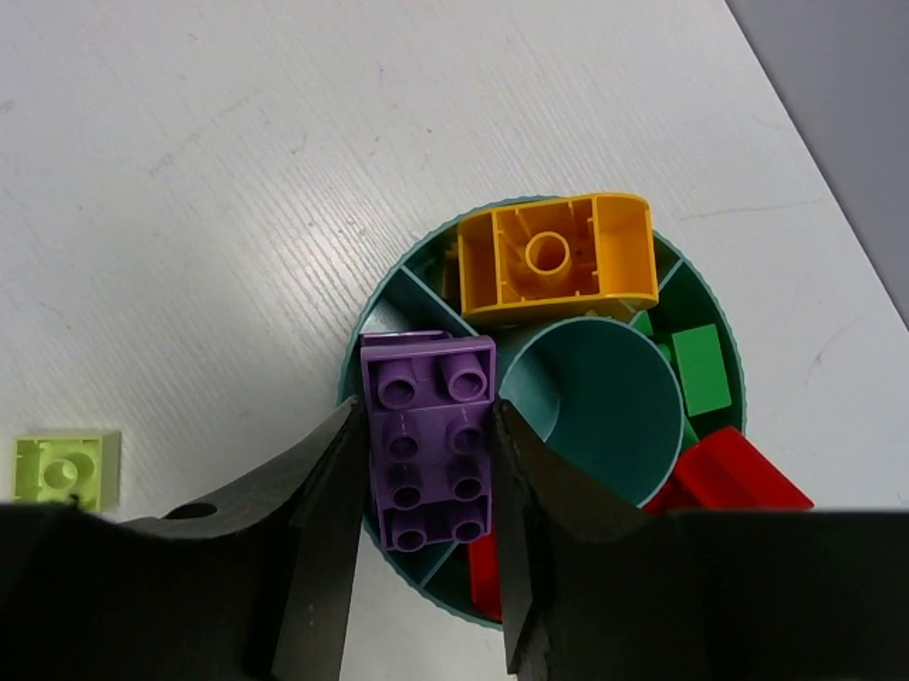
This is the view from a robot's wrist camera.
If you compare how far the green brick at (696, 346) and the lime green lego at (74, 464) are from the gripper's fingertips, which one is farther?
A. the lime green lego
B. the green brick
A
Please identify whether the purple lego at (428, 379) or the round teal bowl at (563, 393) is farther from the gripper's fingertips.
A. the round teal bowl
B. the purple lego
A
